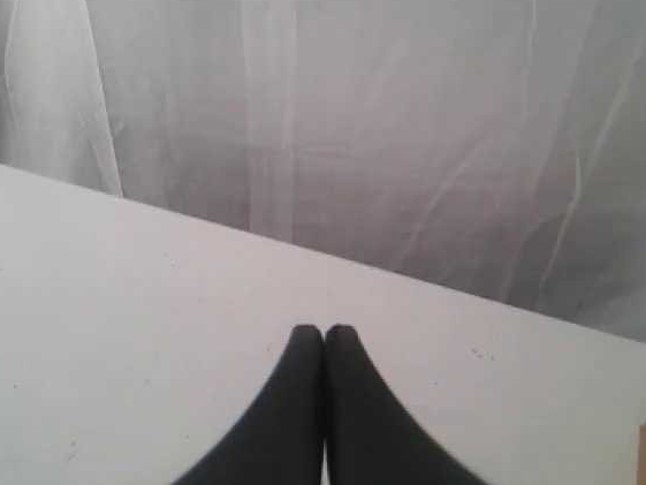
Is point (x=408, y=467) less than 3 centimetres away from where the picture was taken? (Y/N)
N
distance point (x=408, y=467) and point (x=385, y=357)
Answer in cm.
47.2 centimetres
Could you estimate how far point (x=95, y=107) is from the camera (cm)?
72.1 centimetres
